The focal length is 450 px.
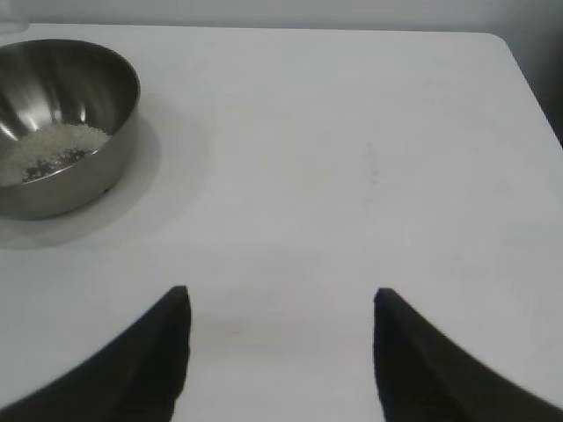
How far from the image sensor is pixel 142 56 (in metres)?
0.63

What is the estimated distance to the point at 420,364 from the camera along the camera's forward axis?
0.09 m

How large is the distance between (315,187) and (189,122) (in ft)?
0.59

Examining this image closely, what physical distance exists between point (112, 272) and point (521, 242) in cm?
36.8

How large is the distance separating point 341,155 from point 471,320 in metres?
0.21

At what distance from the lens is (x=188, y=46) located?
0.65 m

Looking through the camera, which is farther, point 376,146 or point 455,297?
point 376,146

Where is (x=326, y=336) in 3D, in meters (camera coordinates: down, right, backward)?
(0.107, 0.034, -0.358)

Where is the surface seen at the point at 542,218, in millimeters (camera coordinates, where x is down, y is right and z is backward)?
(16, 244, -432)

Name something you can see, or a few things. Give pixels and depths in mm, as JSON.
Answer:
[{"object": "rice container", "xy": [60, 120], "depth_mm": 513}]

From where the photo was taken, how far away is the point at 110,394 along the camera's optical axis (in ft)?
0.24

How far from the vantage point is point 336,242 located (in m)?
0.42

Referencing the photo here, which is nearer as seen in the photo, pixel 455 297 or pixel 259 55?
pixel 455 297

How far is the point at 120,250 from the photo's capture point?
0.42 meters

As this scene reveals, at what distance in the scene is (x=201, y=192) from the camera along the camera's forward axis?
1.514 ft

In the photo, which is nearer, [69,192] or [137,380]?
[137,380]

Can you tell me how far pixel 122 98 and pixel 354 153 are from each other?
256 mm

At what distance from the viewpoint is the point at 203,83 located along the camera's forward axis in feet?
1.92
